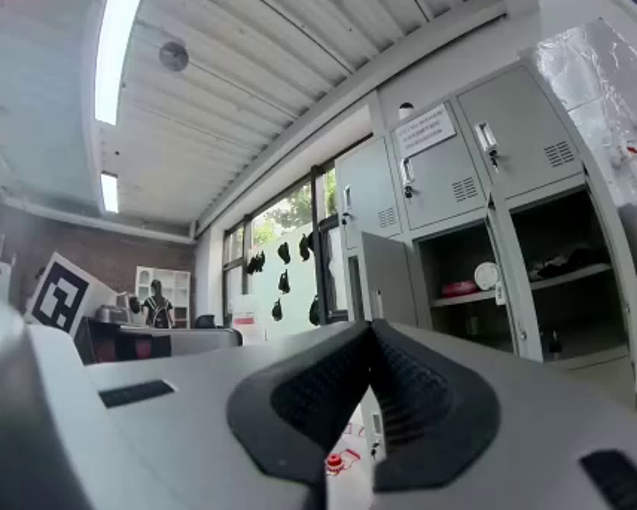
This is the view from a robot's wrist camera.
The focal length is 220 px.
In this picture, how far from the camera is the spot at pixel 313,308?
Depth: 226.3 cm.
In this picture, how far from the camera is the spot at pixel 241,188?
Depth: 292.9 cm.
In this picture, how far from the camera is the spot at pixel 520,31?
Depth: 54.2 cm.
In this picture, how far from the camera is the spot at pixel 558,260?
Depth: 42.5 cm.
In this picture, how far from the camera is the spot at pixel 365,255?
Depth: 52.9 cm.
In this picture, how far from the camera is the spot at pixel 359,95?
Depth: 147.5 cm.
